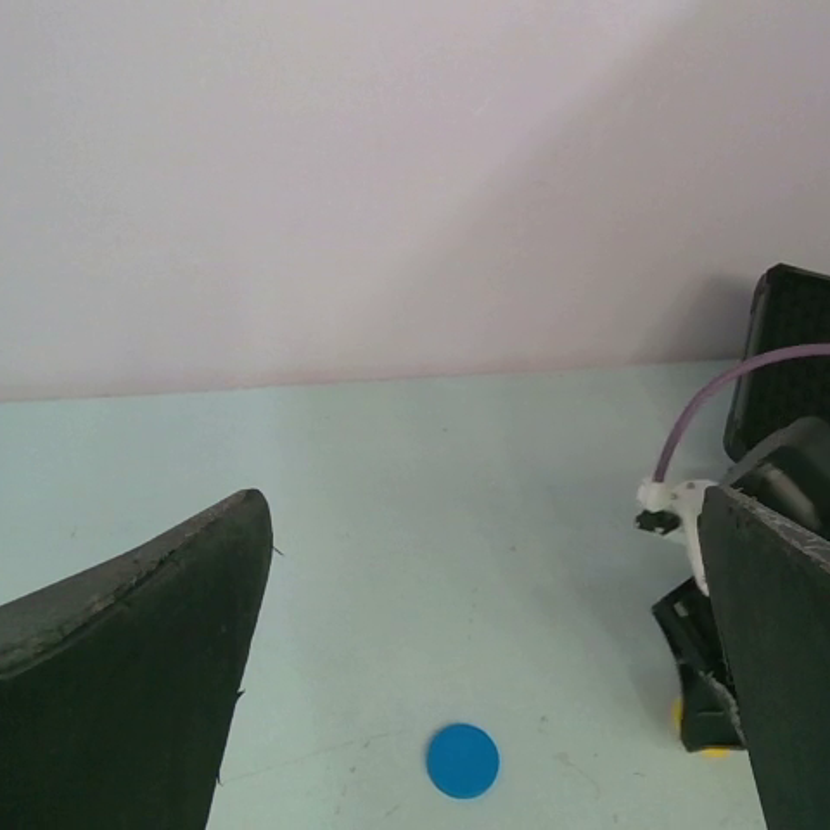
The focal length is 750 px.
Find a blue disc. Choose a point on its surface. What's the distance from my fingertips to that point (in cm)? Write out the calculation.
Where the fingertips would meet: pixel (483, 507), depth ~ 14.9 cm
Blue disc: pixel (459, 751), depth ~ 51.2 cm
Ahead = object depth - fingertip depth = 51.2 - 14.9 = 36.3 cm
Right of the fingertips ~ -2.1 cm
Down from the fingertips ~ 21.3 cm
Straight-line distance = sqrt(ahead**2 + right**2 + down**2) = sqrt(36.3**2 + (-2.1)**2 + 21.3**2) = 42.1 cm
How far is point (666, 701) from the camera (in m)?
0.570
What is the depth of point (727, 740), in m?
0.485
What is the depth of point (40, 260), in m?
0.626
